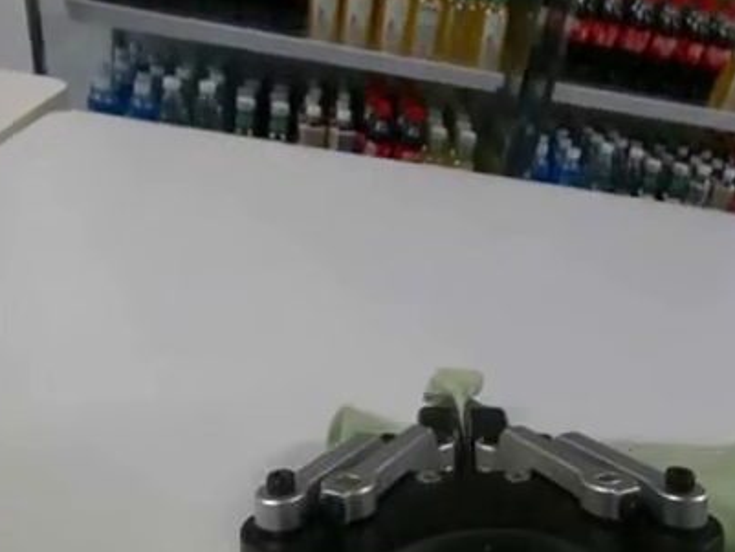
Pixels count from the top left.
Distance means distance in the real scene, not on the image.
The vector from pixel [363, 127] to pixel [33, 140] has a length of 89.2 centimeters.
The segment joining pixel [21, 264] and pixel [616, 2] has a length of 121.1 centimeters.
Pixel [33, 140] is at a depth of 48.5 centimeters.
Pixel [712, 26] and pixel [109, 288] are 134.2 centimeters apart.
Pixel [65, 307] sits 32.5 centimeters from the camera.
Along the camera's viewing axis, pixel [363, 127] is 131.3 centimeters out.
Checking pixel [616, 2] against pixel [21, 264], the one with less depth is pixel [21, 264].
